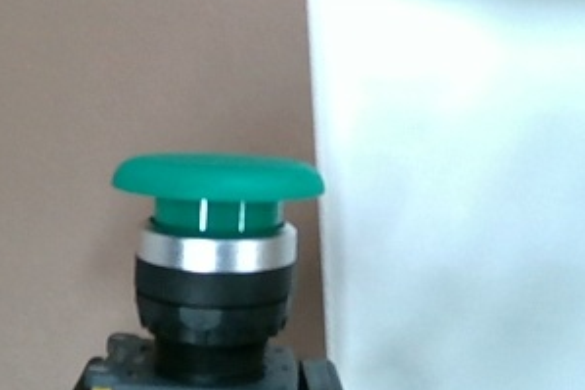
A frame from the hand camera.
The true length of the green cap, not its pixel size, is 0.031 m.
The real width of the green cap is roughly 0.014 m.
